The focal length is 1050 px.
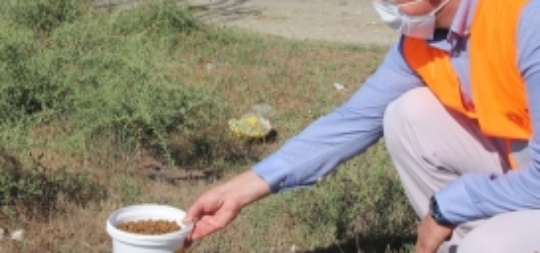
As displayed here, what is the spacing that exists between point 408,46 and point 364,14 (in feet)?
22.7

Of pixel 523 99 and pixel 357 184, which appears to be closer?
pixel 523 99

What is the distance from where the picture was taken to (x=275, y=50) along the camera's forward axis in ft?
27.0

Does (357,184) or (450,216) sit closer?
(450,216)

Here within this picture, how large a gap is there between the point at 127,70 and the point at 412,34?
275 centimetres

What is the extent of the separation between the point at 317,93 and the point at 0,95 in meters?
2.25

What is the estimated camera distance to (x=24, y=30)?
6.40 m

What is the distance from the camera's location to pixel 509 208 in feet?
10.7

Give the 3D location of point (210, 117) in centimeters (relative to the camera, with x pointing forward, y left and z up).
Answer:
(583, 33, 5)

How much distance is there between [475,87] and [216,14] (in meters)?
7.21

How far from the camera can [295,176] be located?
3729 millimetres

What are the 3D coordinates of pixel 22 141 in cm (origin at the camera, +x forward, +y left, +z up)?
(477, 114, -7)

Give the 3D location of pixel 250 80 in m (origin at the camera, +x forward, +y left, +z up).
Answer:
(7.20, 0.14, 0.32)

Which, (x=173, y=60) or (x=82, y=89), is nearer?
(x=82, y=89)

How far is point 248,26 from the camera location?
9771mm

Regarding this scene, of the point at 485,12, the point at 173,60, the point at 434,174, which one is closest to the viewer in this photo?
the point at 485,12

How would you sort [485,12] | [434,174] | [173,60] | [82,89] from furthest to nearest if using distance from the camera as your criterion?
[173,60] → [82,89] → [434,174] → [485,12]

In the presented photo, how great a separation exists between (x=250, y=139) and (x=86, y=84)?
98 cm

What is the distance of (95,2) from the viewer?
954cm

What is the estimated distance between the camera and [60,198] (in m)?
4.69

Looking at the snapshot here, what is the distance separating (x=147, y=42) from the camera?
23.9 feet

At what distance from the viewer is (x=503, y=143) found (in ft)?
11.7

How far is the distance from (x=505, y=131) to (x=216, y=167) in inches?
95.3
